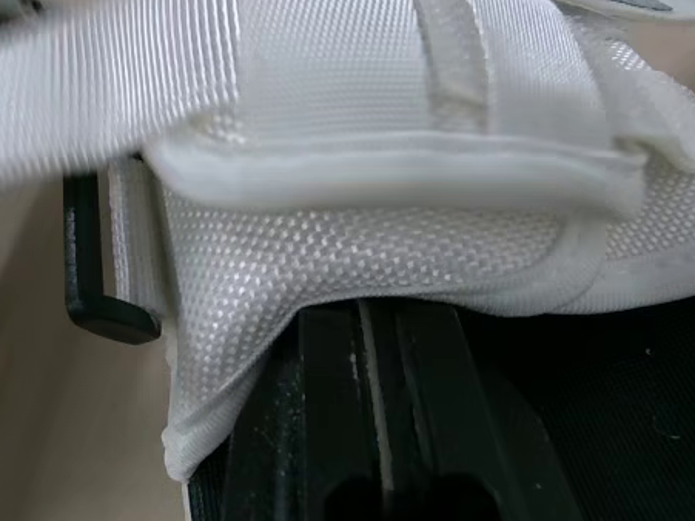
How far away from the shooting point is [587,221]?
0.260ft

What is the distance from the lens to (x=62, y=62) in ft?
0.229

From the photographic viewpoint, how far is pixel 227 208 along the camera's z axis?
6.8 centimetres

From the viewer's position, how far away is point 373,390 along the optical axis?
62 millimetres

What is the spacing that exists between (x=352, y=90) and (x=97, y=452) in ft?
0.265

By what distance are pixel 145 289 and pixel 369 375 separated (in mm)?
28

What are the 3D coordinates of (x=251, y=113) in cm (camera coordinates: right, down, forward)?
(-1.1, -1.6, 6.6)

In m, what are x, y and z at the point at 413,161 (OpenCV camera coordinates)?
(0.007, -0.011, 0.066)

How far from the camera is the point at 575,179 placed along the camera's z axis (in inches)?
2.94

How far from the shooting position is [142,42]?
7.0 centimetres

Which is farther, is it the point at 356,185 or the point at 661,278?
the point at 661,278

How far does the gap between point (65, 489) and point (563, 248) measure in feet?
0.300

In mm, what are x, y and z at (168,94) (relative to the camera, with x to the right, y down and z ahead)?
(-20, -19, 67)

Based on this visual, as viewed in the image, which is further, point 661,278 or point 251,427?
point 661,278

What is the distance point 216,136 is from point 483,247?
0.107 feet

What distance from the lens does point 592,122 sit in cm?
7.9

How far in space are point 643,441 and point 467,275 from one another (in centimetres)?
4.7

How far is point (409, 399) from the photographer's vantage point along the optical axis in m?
0.061

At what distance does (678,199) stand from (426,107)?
4.2 cm

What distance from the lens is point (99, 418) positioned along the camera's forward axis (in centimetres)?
11.2
